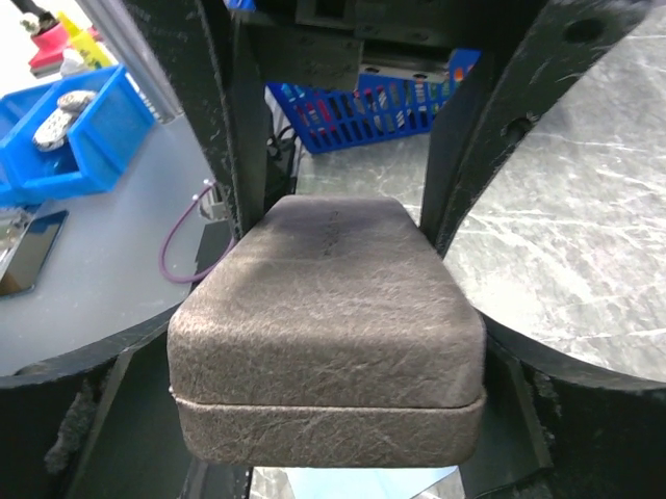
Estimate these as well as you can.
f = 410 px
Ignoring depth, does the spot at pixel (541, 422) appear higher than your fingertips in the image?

No.

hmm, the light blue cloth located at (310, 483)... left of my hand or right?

Left, that's it.

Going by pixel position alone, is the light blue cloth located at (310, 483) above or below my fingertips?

The light blue cloth located at (310, 483) appears below the fingertips in the 2D image.

